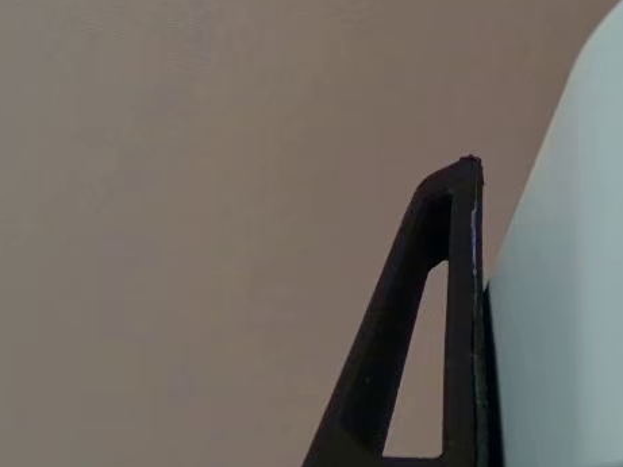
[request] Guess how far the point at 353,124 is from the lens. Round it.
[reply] roughly 43 centimetres
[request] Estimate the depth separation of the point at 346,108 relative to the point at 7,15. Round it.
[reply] roughly 6 centimetres
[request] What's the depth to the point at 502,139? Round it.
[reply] roughly 46 centimetres
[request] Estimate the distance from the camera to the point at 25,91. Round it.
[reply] roughly 39 centimetres
